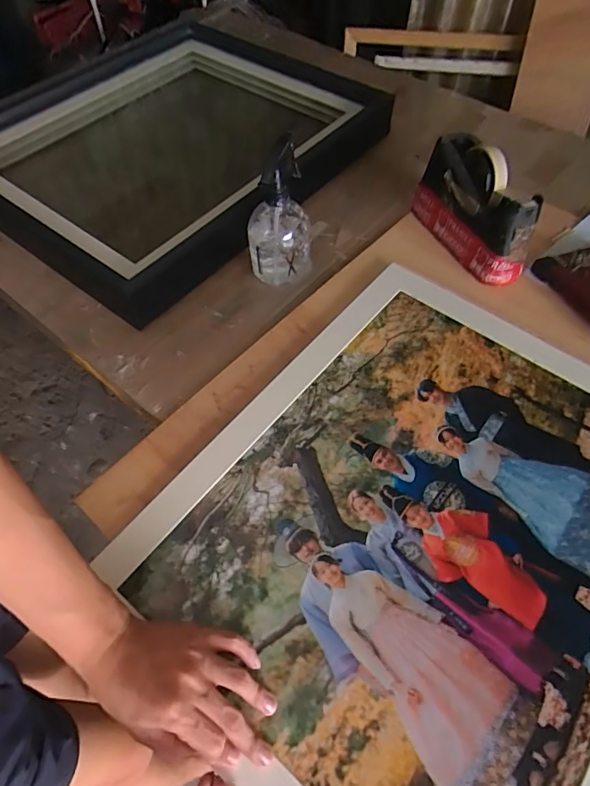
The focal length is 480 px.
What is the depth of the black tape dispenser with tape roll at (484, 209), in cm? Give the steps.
Endpoints: (430, 155), (526, 255)
True span ≈ 19.6 cm
Span in the image = √((526 - 430)² + (255 - 155)²) = 139 px
Depth = focal length × true span / span in the image = 480 × 19.6 / 139 = 67.7 cm
